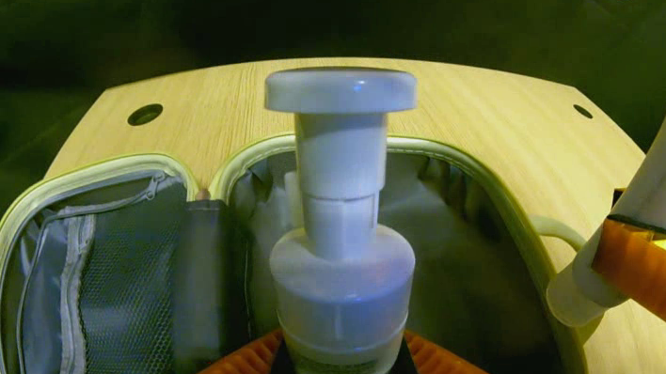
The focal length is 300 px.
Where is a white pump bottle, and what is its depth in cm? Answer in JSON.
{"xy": [340, 258], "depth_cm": 8.9}
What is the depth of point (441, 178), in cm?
26.3
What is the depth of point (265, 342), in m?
0.119
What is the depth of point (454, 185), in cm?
25.9
